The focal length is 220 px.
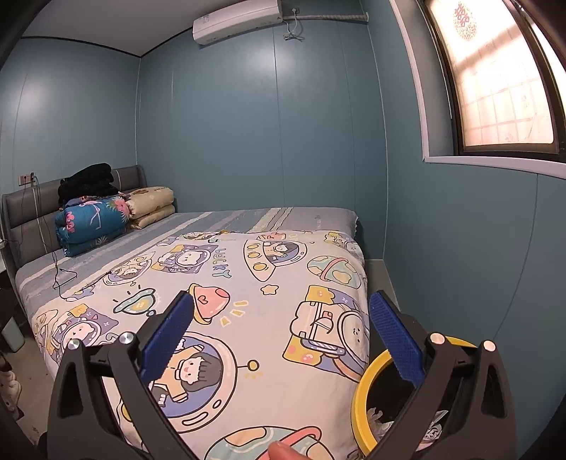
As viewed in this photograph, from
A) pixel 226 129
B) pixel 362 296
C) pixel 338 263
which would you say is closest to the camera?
pixel 362 296

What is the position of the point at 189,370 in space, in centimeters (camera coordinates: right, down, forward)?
(-17.3, 25.9, 31.4)

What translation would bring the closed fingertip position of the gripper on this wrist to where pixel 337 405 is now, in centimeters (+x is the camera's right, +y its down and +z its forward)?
(8.1, 23.0, 11.3)

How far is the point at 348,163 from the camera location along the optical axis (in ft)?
5.281

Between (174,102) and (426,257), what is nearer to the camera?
(426,257)

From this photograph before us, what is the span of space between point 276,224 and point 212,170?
99.3 cm

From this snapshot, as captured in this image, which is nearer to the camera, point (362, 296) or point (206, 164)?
point (362, 296)

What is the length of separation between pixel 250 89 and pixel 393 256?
1.786 metres

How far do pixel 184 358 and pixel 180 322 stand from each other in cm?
35.6

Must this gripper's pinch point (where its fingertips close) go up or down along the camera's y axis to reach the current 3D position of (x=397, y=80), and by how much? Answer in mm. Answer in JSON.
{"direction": "up", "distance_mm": 919}

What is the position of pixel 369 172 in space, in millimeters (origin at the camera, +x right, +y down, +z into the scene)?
(679, -457, 1585)

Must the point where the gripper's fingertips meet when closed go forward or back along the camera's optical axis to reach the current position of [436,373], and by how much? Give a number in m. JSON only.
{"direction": "back", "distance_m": 0.082}

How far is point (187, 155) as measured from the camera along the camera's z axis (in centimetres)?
195.3

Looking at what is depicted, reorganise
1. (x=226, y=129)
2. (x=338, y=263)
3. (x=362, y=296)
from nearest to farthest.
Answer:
1. (x=362, y=296)
2. (x=338, y=263)
3. (x=226, y=129)

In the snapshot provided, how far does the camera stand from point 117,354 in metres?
0.054

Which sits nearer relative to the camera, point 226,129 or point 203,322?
point 203,322

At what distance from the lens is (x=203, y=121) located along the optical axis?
5.919 feet

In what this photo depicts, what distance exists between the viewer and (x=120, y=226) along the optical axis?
1.387 m

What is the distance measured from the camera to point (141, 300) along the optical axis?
0.547m

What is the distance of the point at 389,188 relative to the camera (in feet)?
4.937

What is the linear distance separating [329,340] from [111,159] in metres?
2.657

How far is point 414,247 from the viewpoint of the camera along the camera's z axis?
37.67 inches

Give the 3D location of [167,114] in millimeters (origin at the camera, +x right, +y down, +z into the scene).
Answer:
(-1255, -1249, 1877)

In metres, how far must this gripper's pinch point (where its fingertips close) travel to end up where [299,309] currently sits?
0.371

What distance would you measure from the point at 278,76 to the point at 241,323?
1860 millimetres

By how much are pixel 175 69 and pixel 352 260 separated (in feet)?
8.344

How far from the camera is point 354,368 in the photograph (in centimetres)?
32.1
